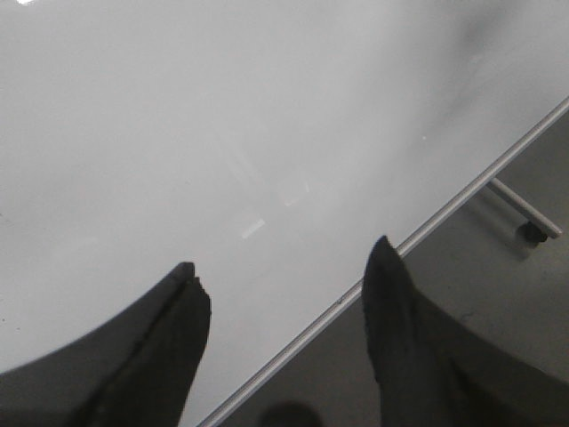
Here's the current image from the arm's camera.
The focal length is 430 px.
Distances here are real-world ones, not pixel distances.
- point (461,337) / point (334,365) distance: 106 cm
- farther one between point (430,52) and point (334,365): point (334,365)
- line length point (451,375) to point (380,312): 4 cm
